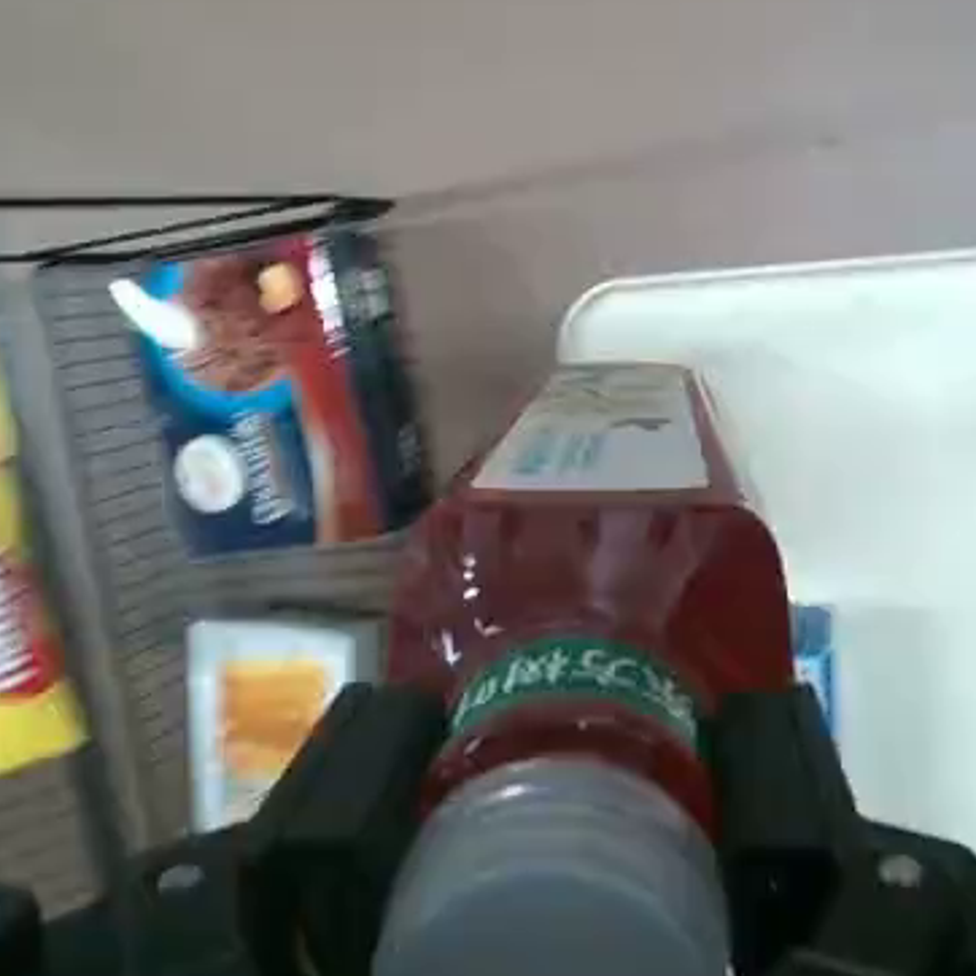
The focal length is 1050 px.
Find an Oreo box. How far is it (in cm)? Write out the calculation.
Location: (279, 392)
Opposite edges: (241, 245), (306, 543)
Apparent size = √((306 - 241)² + (543 - 245)²) = 305 px
True size ≈ 15.3 cm
Depth = focal length · true size / apparent size = 1050 · 15.3 / 305 = 52.7 cm
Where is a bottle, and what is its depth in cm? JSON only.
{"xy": [586, 928], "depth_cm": 9.8}
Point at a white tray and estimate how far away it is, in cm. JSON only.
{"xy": [915, 405], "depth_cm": 51.3}
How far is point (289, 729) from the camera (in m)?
0.56
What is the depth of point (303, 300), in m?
0.51
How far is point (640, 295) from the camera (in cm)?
53.8
